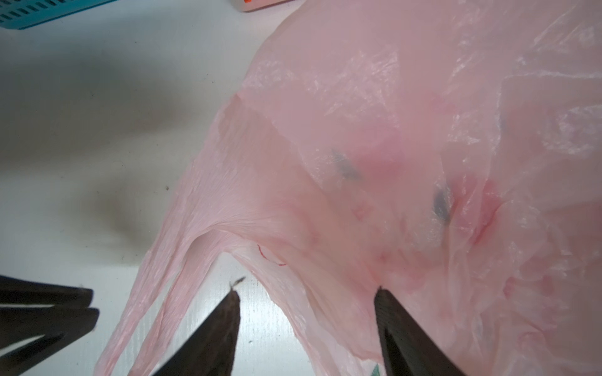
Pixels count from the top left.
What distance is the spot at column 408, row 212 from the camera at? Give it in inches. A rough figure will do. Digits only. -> 7
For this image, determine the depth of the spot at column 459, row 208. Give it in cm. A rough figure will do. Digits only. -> 17
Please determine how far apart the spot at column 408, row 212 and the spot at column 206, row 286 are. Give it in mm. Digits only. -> 186
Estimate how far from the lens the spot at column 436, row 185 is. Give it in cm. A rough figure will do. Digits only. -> 18
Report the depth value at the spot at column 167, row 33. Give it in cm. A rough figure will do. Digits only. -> 22
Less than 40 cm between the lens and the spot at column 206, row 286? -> yes
